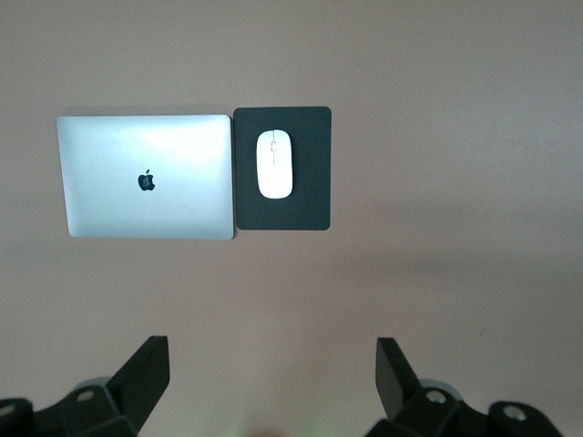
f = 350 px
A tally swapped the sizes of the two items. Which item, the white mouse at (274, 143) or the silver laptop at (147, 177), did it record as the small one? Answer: The silver laptop.
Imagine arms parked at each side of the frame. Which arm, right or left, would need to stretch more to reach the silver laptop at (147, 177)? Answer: Right.
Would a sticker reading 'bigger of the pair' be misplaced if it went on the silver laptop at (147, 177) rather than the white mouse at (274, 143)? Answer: No.
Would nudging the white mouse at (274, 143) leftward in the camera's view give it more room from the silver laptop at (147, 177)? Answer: No.
